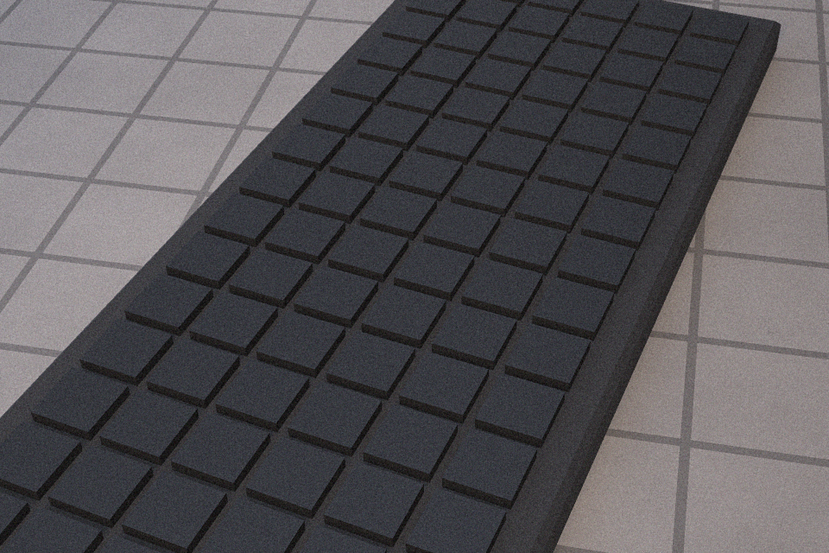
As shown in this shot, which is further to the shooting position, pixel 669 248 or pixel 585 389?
pixel 669 248

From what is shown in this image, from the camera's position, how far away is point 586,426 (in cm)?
28.6

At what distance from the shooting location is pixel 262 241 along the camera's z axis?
34.0 centimetres

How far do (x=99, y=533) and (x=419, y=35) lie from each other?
0.216m

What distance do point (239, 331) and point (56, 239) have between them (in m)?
0.087

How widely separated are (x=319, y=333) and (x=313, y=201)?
5.4 centimetres

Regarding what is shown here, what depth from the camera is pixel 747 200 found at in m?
0.373

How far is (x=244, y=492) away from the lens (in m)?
0.274

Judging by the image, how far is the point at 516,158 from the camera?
36.3 centimetres

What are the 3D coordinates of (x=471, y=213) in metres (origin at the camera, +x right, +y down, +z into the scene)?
(0.016, -0.017, 0.343)

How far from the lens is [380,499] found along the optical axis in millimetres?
267

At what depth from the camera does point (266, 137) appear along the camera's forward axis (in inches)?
14.91

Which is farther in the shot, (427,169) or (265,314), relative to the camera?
(427,169)

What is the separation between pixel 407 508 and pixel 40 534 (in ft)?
0.252

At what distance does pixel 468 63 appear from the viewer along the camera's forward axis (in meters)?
0.404

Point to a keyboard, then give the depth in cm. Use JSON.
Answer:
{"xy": [399, 295], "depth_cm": 31.8}

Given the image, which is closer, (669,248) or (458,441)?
(458,441)

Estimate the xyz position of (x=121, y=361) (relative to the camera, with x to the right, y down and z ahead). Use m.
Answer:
(-0.070, 0.020, 0.301)
